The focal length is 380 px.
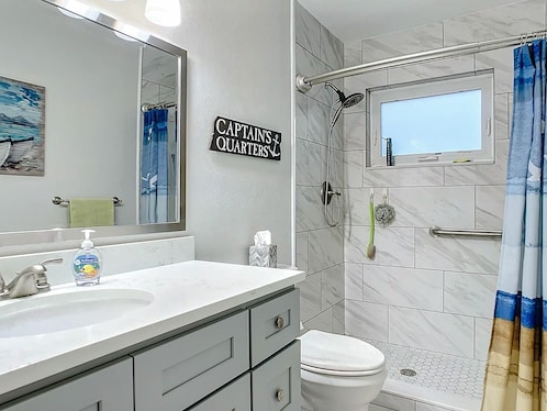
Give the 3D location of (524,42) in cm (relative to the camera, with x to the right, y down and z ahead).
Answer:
(118, -76, 172)

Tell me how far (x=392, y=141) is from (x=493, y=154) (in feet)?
2.24

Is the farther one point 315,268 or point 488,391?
point 315,268

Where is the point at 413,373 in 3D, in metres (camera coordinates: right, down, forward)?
(0.86, 1.02, 2.33)

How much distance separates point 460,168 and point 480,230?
0.42 meters

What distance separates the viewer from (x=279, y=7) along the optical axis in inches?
85.6

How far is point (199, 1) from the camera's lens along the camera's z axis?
1.63 metres

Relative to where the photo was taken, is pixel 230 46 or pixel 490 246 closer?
pixel 230 46

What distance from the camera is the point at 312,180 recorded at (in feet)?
8.24

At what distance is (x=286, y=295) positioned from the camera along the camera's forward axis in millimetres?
1214

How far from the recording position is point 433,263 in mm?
2599

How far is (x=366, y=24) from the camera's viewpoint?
2610 millimetres

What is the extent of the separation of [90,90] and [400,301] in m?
2.37

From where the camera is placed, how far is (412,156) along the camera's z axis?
2.71m

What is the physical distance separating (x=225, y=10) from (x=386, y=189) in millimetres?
1658

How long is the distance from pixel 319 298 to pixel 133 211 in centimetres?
157

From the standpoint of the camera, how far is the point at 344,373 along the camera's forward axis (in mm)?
1649

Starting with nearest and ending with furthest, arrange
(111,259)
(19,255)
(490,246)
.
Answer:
(19,255), (111,259), (490,246)

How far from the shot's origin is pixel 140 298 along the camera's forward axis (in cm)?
108

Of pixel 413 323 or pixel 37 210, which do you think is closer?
pixel 37 210

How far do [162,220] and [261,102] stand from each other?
0.91 meters

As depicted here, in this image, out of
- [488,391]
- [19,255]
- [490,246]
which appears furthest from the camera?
[490,246]

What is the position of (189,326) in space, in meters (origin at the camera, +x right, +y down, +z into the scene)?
(-0.19, 0.28, 0.89)
